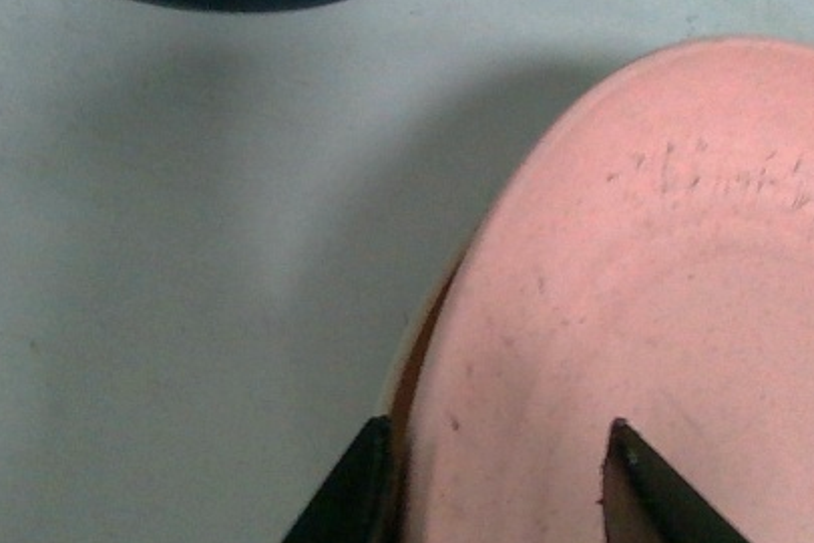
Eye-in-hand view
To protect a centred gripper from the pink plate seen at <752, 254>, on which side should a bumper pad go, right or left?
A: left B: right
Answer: B
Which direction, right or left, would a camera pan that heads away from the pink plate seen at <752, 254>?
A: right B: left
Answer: B
